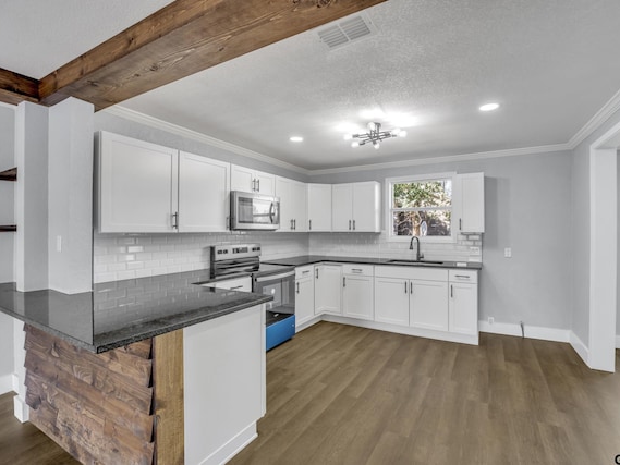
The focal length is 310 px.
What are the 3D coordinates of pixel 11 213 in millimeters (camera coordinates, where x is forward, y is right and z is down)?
(2692, -2502, -157)

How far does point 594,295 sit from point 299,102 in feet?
11.3

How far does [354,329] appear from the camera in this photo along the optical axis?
435 cm

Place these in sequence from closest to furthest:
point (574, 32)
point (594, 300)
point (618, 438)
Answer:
point (574, 32), point (618, 438), point (594, 300)

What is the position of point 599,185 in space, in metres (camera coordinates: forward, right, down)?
(2.97, 2.89, -0.47)

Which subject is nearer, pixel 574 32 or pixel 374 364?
pixel 574 32

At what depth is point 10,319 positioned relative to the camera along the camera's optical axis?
271 cm

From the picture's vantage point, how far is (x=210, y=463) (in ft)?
5.75

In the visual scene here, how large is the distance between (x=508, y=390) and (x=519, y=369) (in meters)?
0.53

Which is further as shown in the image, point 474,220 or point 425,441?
point 474,220

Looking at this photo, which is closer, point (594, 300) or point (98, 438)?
point (98, 438)

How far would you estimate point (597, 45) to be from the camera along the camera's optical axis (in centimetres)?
173

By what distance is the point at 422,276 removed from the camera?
395cm

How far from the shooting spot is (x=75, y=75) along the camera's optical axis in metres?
2.02

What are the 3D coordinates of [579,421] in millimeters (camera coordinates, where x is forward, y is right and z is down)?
(2173, 1959, 1378)

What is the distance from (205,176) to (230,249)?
971 mm

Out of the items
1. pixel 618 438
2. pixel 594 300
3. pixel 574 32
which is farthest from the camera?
pixel 594 300

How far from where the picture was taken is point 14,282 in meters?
2.61

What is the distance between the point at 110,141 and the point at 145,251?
1089 millimetres

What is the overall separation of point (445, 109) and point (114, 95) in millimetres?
2621

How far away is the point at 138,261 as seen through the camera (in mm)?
3056

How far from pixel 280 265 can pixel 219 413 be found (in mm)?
2332

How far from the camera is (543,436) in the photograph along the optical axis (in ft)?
6.66
